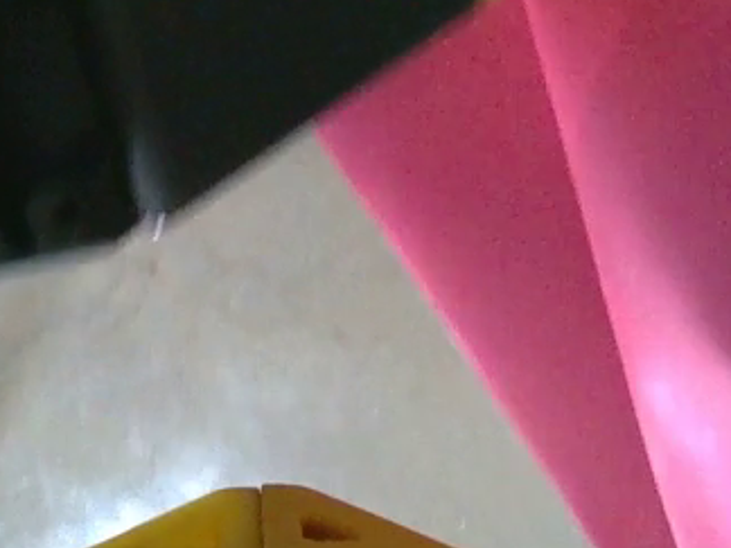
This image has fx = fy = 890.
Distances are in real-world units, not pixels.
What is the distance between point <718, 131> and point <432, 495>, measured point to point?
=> ~7.6 cm.
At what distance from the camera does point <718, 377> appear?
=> ~11.4 cm.
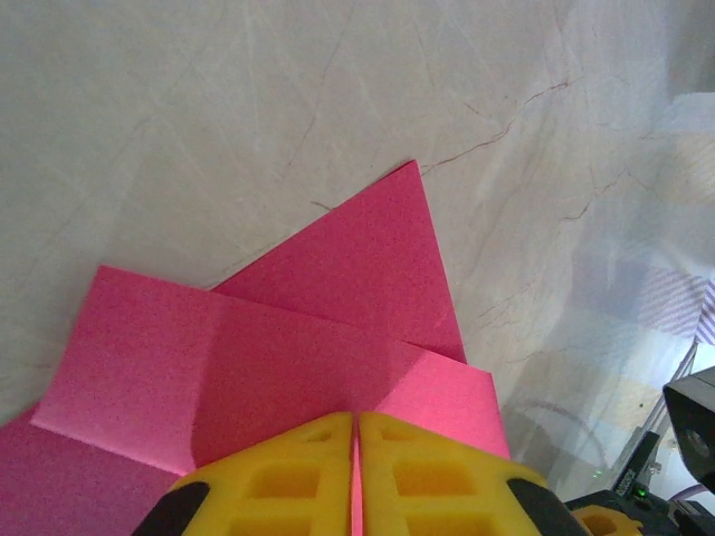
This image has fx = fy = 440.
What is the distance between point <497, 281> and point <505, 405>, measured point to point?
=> ~5.4 cm.
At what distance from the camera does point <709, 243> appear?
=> ~44.5 cm.
